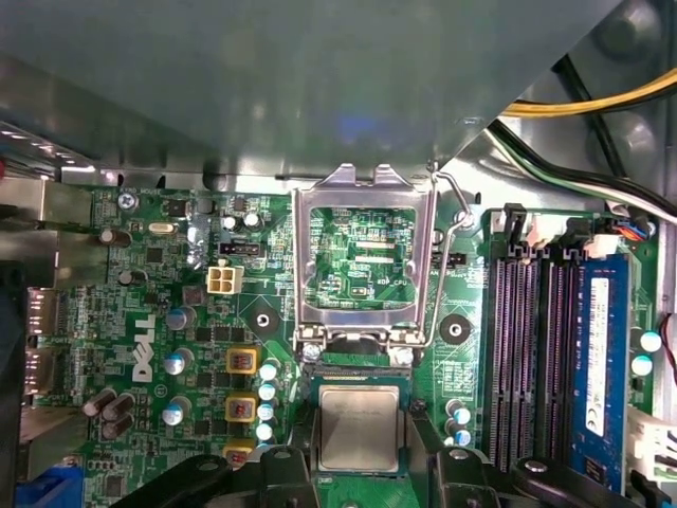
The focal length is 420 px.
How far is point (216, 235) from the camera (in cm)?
16.3
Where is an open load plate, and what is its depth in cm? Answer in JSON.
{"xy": [304, 266], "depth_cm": 15.0}
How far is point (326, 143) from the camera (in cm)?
12.3
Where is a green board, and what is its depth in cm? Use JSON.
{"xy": [160, 266], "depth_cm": 16.3}
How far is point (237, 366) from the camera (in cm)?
15.6
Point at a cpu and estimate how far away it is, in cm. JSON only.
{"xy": [360, 427], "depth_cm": 15.3}
